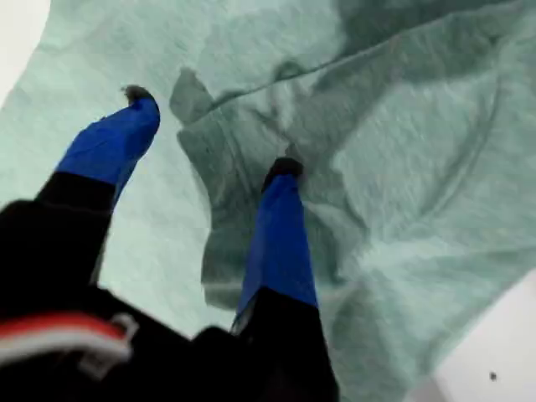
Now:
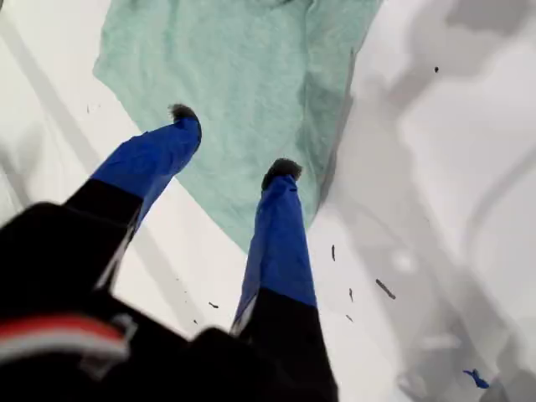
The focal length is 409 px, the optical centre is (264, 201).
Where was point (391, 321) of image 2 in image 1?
out of view
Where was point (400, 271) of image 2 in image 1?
out of view
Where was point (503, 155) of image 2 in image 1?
out of view
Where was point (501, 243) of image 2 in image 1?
out of view
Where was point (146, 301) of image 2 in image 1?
out of view
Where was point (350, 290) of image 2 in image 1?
out of view
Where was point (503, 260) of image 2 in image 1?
out of view
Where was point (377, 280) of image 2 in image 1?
out of view
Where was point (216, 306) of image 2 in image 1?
out of view
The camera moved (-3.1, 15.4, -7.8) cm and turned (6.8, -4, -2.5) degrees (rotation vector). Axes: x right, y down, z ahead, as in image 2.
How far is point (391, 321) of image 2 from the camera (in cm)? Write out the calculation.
Match in image 1: out of view, so can't triangulate
Depth ≈ 26.5 cm
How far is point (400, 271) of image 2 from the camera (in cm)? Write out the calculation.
Match in image 1: out of view, so can't triangulate
Depth ≈ 25.3 cm
